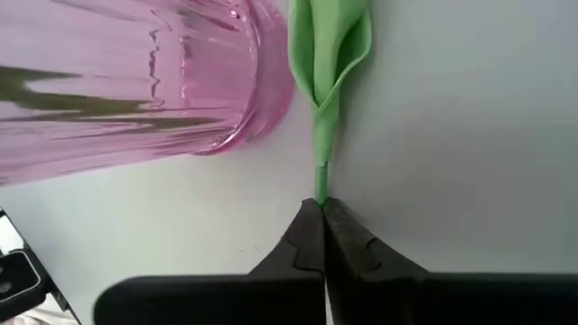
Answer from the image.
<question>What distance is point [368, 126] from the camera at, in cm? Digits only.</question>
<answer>9.2</answer>
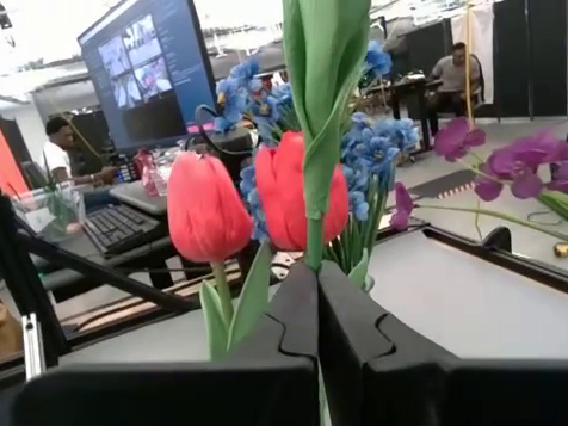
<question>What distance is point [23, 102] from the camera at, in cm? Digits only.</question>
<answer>402.0</answer>
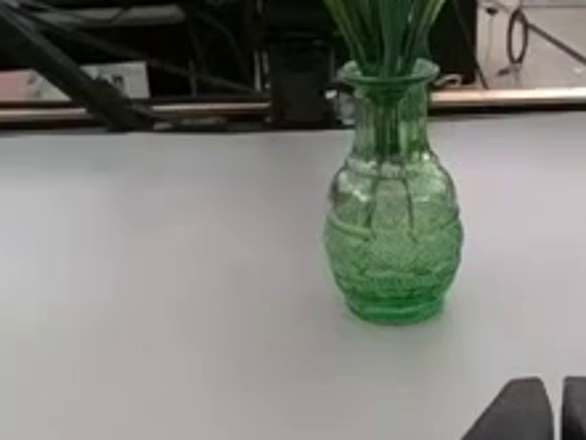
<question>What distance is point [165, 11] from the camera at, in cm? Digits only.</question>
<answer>115.7</answer>
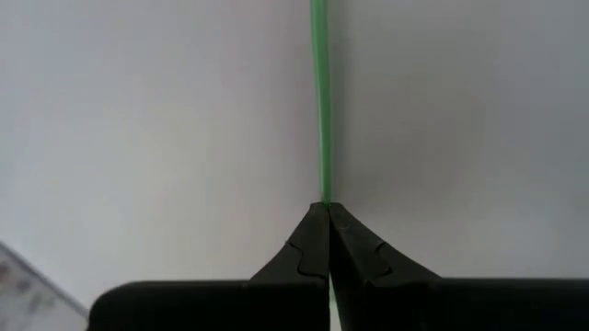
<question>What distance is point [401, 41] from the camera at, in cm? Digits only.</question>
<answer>8.2</answer>
